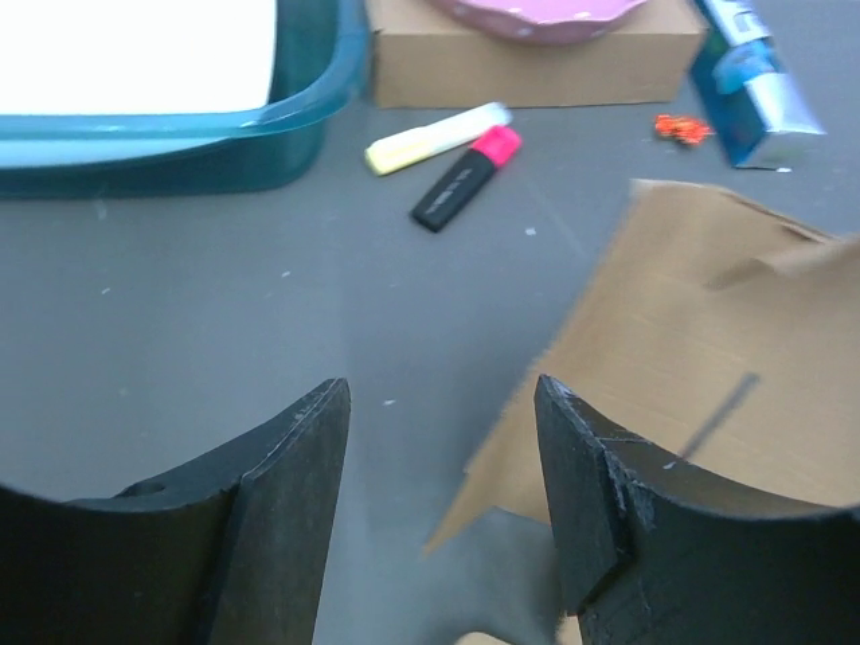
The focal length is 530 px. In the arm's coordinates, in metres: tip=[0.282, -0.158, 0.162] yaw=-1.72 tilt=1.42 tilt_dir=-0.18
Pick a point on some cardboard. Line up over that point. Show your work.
Cardboard: pixel (699, 363)
Where the gripper would land: (404, 503)
Error right in the picture ≈ 0.113 m
Error up in the picture ≈ 0.037 m
Picture right, in the arm's axes = (cos(yaw), sin(yaw)) = (cos(-1.72), sin(-1.72)) = (-0.149, -0.989)
Picture up, in the arm's axes = (-sin(yaw), cos(yaw)) = (0.989, -0.149)
Move = error right × picture right + error up × picture up = 0.113 × (-0.149, -0.989) + 0.037 × (0.989, -0.149) = (0.020, -0.117) m
Target = tip + move = (0.282, -0.158) + (0.020, -0.117) = (0.302, -0.275) m
Distance to move = √(0.020² + (-0.117)²) = 0.119 m
Lined up before moving (within 0.02 m)? 0.119 ≥ 0.02, so no
